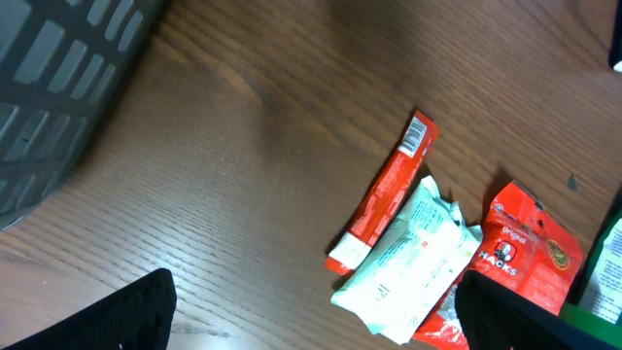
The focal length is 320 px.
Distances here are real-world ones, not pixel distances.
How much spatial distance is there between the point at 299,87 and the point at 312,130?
3.6 centimetres

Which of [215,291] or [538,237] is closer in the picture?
[215,291]

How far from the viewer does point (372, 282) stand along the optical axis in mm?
258

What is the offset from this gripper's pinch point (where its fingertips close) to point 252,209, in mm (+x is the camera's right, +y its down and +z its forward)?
(-49, -6, 163)

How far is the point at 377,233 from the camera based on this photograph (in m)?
0.268

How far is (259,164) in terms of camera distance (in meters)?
0.257

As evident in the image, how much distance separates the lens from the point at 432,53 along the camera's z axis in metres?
0.281

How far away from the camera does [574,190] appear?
12.47 inches

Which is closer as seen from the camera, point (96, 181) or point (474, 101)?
point (96, 181)

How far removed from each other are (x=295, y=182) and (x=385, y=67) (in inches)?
4.96

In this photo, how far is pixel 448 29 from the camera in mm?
283

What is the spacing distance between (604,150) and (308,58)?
317 mm

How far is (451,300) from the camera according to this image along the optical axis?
27.5cm

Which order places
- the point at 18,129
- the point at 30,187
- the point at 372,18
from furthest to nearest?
the point at 372,18, the point at 30,187, the point at 18,129

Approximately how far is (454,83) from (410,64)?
4.6 centimetres

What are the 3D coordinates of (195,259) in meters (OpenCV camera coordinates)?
(-0.094, 0.066, 0.252)

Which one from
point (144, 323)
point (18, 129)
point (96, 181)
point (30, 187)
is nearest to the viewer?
point (144, 323)

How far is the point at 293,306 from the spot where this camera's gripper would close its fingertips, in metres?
0.190

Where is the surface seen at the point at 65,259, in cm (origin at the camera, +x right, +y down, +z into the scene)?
(-18.6, 6.2, 23.4)

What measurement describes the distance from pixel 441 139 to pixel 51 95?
0.277m

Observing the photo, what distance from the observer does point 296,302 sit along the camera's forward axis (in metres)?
0.269

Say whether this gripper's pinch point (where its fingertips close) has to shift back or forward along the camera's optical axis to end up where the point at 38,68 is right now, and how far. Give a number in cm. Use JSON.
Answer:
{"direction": "forward", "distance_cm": 3.0}

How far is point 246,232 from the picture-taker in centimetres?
25.8

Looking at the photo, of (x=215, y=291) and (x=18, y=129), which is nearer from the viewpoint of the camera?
(x=18, y=129)

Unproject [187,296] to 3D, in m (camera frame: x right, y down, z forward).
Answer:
(-0.101, 0.096, 0.252)

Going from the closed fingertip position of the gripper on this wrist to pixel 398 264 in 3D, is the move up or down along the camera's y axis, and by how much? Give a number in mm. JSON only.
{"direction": "down", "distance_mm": 39}

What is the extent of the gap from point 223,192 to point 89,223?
10.0 centimetres
